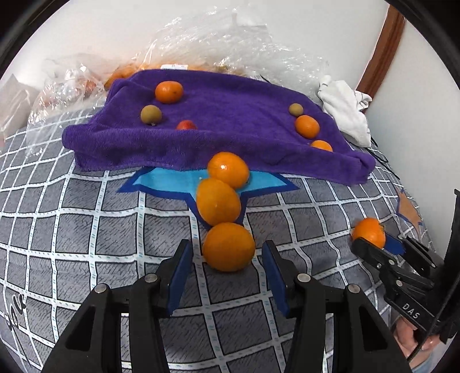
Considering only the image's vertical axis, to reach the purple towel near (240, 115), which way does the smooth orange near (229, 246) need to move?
Up.
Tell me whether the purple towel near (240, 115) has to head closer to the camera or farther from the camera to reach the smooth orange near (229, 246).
Closer.
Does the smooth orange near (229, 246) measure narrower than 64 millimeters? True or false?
True.
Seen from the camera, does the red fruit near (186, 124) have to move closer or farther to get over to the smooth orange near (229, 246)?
Closer.
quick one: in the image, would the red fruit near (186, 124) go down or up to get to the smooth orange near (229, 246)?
Down.
